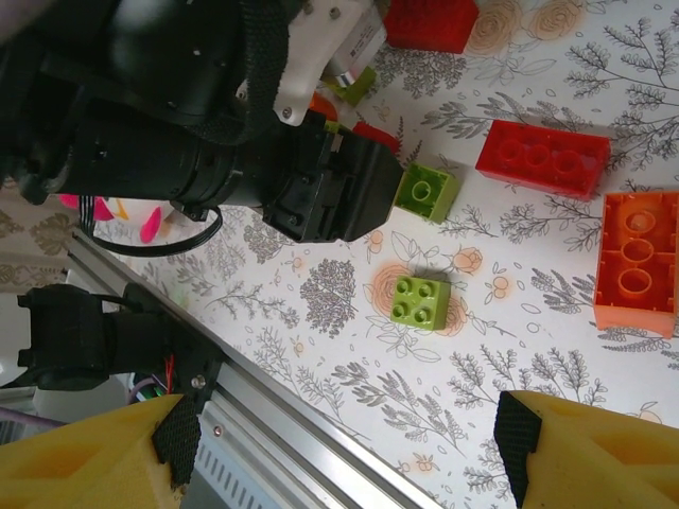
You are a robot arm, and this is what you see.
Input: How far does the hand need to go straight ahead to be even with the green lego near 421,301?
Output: ~0.159 m
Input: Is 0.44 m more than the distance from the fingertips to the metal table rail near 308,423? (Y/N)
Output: Y
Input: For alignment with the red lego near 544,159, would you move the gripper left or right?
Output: right
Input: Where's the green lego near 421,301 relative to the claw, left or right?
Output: right
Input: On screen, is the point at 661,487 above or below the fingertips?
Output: below
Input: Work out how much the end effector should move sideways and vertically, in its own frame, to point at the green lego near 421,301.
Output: right by 0.051 m / down by 0.069 m
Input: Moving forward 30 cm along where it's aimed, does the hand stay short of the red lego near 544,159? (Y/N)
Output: N
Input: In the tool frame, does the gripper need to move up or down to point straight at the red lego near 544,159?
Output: up
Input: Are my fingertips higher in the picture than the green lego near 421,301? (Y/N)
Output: N
